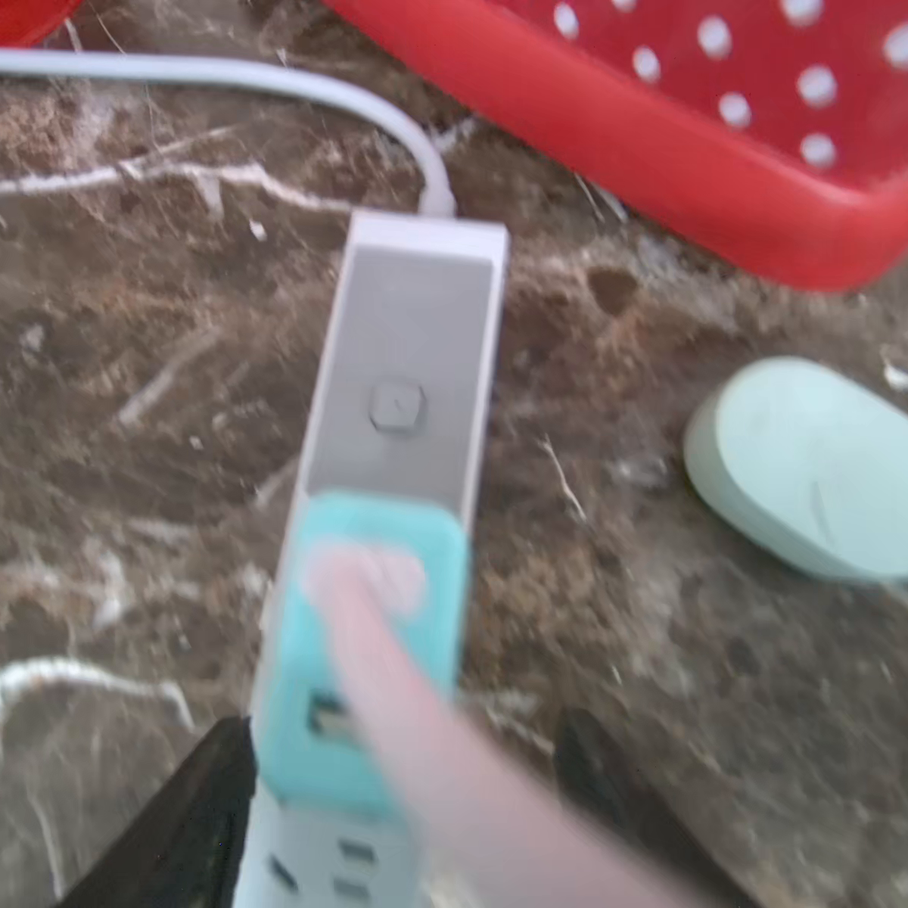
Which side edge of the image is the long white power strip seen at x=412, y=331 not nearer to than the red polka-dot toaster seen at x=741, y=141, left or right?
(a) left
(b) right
b

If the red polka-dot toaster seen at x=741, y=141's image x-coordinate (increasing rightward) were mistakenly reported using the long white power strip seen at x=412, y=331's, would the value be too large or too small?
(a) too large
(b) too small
b

